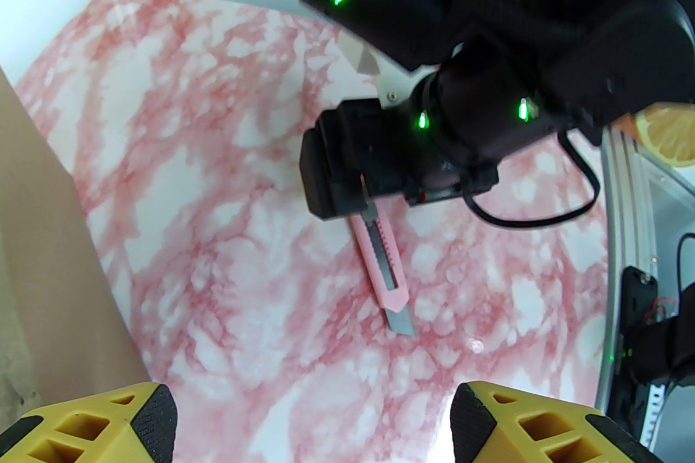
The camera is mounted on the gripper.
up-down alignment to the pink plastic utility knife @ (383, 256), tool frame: 8.1 cm down
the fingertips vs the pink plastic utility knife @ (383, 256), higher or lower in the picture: lower
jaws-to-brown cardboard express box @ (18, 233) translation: 11.9 cm left / 1.4 cm up / 5.8 cm forward
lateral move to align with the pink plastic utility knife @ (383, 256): 6.8 cm right
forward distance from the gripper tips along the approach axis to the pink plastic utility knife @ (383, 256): 18.4 cm
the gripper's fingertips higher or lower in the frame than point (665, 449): higher
